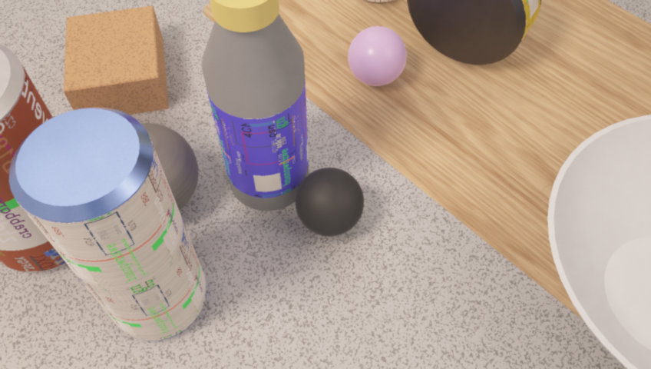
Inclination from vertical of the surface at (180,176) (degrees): 26°
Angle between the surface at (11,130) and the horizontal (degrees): 90°
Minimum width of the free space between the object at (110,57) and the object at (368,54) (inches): 4.9 inches
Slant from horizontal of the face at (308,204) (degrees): 50°
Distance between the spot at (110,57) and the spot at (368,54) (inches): 6.7 inches
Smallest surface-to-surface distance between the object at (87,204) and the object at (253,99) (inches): 1.9 inches
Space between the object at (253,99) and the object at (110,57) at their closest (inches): 2.6 inches
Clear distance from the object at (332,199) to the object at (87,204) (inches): 2.4 inches
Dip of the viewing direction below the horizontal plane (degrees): 57°
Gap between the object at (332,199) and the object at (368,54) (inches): 3.2 inches
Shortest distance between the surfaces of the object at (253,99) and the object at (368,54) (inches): 2.6 inches
